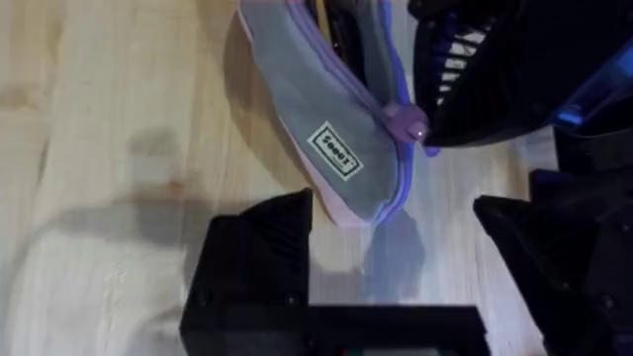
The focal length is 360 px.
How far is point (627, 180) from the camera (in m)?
0.283
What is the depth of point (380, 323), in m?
0.096
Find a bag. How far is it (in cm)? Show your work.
Position in the image: (354, 127)
Opposite edges: (281, 121), (405, 80)
Size in pixels = √((405 - 281)² + (121 - 80)²) = 131 px
Actual size ≈ 8.8 cm
Depth = focal length · actual size / size in pixels = 360 · 8.8 / 131 = 24.2 cm
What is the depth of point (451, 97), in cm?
16.3
